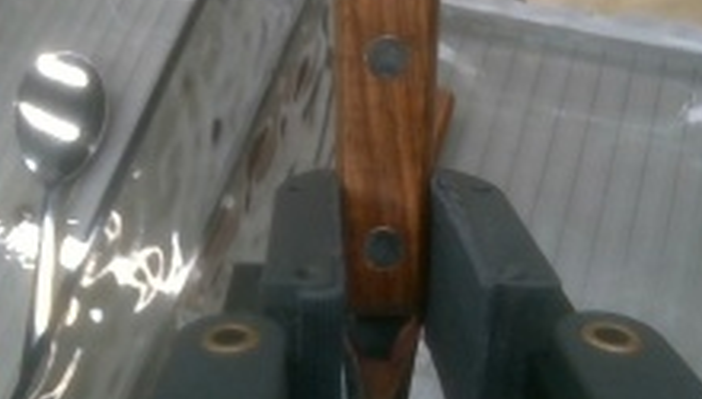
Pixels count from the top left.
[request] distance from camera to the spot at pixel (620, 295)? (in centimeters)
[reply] Approximately 22.3 cm
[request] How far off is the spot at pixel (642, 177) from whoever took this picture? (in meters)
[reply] Approximately 0.239 m
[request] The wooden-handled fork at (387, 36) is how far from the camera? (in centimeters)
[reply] Approximately 8.0 cm
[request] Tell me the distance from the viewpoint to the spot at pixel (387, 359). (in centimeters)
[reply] Approximately 9.0 cm
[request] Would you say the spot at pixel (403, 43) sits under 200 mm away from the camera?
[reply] Yes
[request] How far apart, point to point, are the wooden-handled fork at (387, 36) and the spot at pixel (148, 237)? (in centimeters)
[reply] Approximately 12.6 cm
